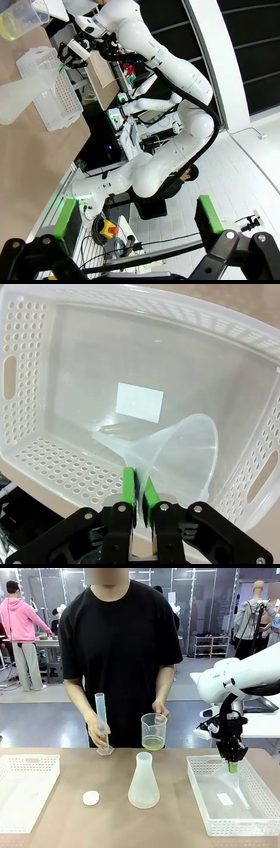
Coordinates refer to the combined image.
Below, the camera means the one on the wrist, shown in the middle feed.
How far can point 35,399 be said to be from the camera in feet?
0.852

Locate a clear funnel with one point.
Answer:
(176, 453)

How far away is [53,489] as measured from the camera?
0.220 m

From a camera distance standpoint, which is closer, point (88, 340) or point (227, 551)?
point (227, 551)

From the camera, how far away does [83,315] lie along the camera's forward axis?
0.210 m

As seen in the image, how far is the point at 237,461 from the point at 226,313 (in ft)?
0.525

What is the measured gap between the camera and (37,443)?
0.275m

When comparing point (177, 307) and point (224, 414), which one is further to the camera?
point (224, 414)

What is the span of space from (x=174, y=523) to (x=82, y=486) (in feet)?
0.546

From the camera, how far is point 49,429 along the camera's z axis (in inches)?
11.39

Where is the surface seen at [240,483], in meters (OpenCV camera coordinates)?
(0.104, 0.060, 0.196)

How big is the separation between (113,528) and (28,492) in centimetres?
38.3

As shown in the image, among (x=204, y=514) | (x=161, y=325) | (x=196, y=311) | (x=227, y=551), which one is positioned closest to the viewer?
(x=227, y=551)

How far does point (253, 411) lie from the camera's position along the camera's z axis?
18.9 centimetres

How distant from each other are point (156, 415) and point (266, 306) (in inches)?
6.29

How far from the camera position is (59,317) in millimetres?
220

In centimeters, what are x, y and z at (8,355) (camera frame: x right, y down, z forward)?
(-14.1, -7.5, 19.0)

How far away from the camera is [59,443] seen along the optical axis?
28.7 cm

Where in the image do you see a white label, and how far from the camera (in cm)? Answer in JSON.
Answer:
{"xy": [140, 402], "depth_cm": 22.6}
